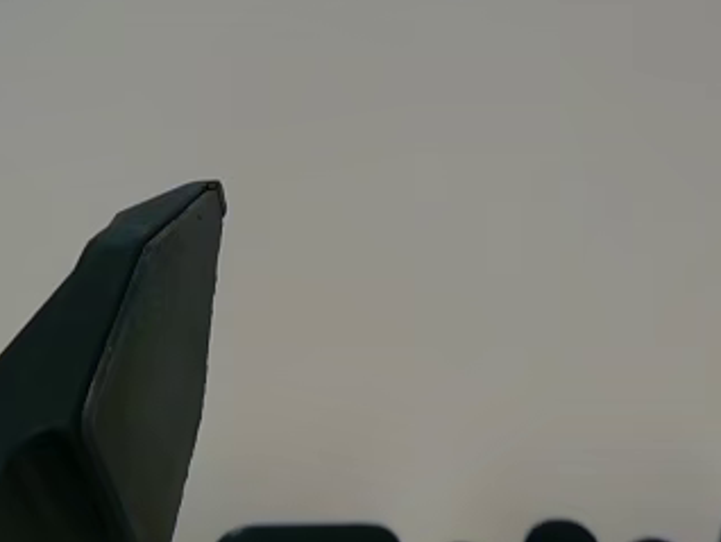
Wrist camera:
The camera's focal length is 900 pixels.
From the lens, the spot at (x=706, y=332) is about twenty-six centimetres away.
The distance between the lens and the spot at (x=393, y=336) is twenty-six centimetres.
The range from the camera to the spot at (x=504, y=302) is twenty-seven centimetres.
